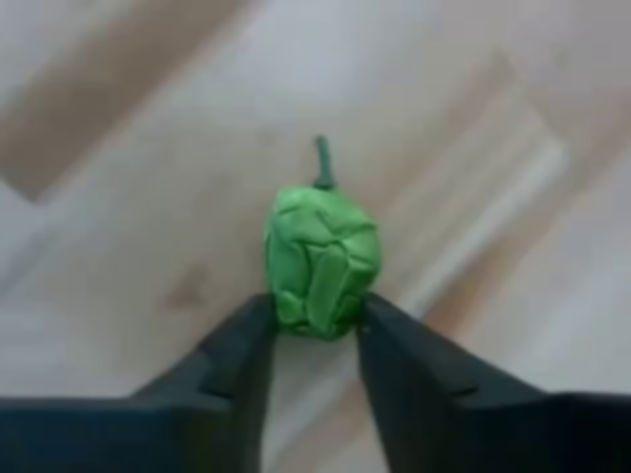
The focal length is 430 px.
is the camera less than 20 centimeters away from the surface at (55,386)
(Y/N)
Y.

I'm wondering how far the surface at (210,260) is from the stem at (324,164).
3.7 centimeters.

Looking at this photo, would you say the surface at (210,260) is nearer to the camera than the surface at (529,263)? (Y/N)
Y.

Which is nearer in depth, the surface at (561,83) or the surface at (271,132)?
The surface at (271,132).

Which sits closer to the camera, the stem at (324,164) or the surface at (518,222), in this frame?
The stem at (324,164).

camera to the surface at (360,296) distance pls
10.1 centimeters.

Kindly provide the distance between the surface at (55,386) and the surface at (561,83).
15.5 centimeters.

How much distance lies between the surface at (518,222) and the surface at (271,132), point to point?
7.7 centimeters.

